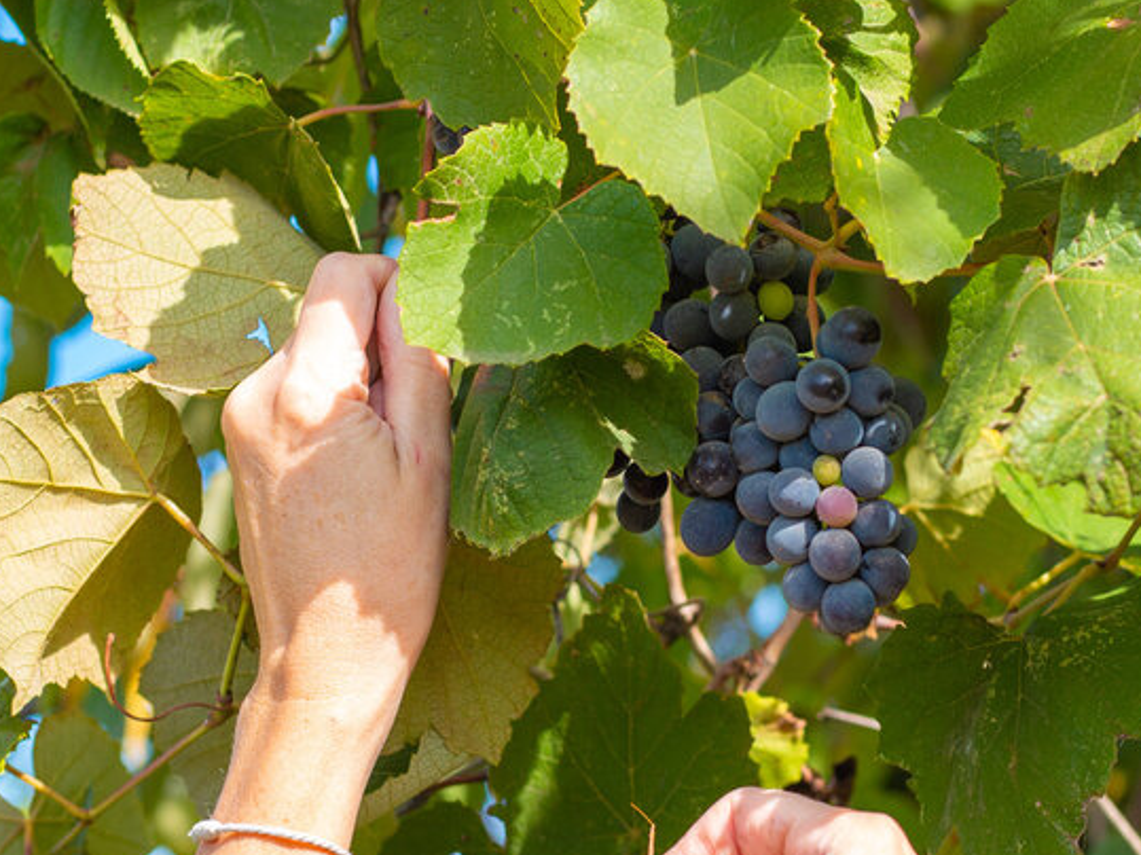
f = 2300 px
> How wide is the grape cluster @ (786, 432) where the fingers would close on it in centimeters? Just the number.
9.4
